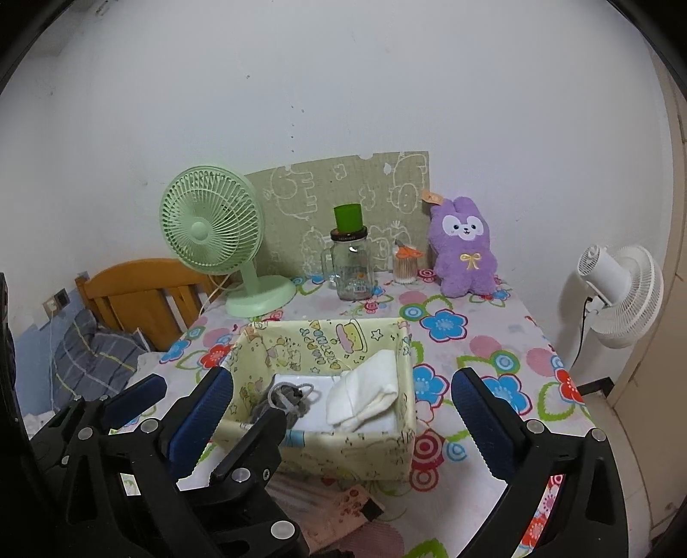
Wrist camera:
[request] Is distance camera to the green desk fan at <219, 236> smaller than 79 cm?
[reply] yes
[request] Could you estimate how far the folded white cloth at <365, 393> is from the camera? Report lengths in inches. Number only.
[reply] 10
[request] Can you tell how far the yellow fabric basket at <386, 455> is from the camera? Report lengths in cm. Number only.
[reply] 18
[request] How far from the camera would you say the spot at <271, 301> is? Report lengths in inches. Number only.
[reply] 22
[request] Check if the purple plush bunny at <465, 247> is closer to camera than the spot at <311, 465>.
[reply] no
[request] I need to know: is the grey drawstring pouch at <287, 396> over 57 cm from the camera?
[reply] no
